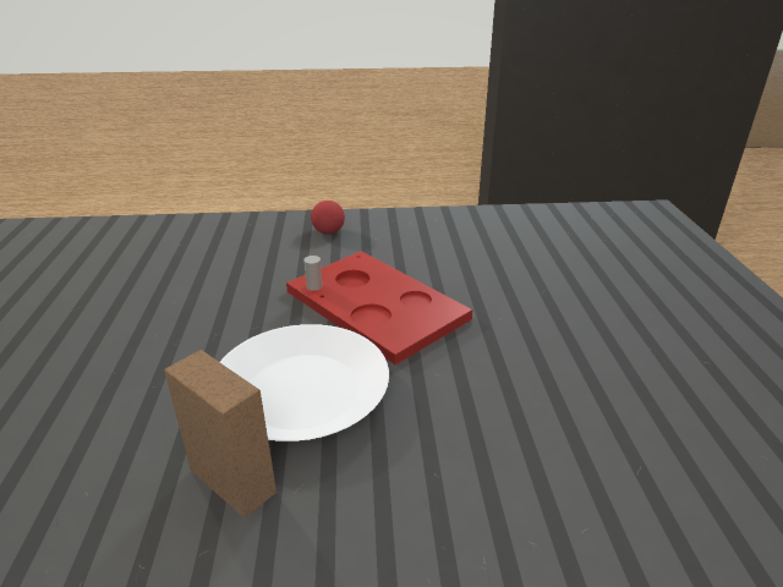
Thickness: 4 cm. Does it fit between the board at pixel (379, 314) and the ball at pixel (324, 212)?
Yes
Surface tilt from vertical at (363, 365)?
Roughly 58 deg
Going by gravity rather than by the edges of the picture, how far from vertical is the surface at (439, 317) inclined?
Roughly 90 deg
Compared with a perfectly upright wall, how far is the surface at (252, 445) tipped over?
Roughly 0 deg
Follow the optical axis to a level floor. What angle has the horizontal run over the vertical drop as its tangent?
Roughly 58 deg
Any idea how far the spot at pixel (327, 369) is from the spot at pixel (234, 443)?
Roughly 17 cm
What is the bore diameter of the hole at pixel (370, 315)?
Roughly 4 cm
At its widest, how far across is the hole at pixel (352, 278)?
Roughly 4 cm
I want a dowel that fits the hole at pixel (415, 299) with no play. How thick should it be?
Roughly 3 cm
